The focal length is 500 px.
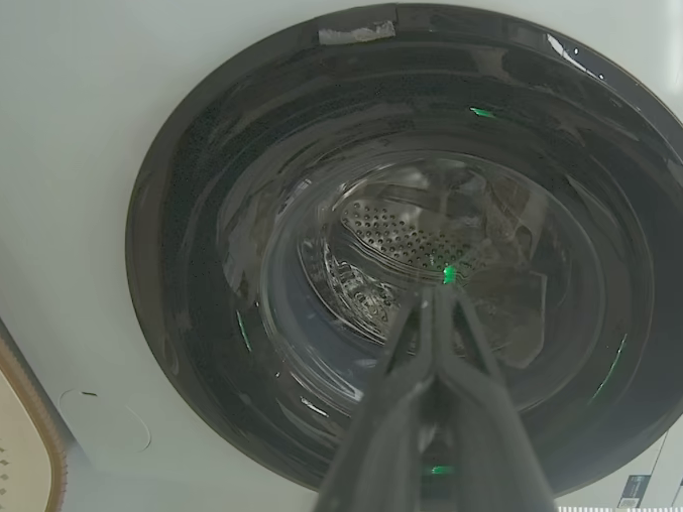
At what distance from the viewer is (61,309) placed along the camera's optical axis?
56.0cm

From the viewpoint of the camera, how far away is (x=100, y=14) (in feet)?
1.286

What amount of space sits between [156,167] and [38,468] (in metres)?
0.298

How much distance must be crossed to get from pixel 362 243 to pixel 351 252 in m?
0.015

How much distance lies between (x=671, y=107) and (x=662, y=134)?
3.8 cm

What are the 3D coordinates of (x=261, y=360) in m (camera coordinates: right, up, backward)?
(-0.074, -0.100, -0.497)

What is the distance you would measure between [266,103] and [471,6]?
0.510 ft

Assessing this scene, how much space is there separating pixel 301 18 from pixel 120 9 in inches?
5.23

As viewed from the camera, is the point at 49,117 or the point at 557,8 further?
the point at 49,117

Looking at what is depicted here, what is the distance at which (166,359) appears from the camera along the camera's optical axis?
0.492 metres

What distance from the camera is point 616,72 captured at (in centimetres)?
29.0

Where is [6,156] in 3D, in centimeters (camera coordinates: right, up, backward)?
(-28.2, 8.5, -48.1)

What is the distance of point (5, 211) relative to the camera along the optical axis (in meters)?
0.514

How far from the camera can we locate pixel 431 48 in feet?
1.018

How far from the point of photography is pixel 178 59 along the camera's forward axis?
39.0 cm

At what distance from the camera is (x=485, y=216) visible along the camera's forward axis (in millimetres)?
425

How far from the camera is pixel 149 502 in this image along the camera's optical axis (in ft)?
2.634

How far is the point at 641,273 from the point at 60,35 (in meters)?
0.476

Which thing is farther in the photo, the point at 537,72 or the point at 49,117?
the point at 49,117

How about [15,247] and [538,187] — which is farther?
[15,247]

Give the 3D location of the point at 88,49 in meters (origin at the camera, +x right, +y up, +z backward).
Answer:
(-0.184, 0.153, -0.409)
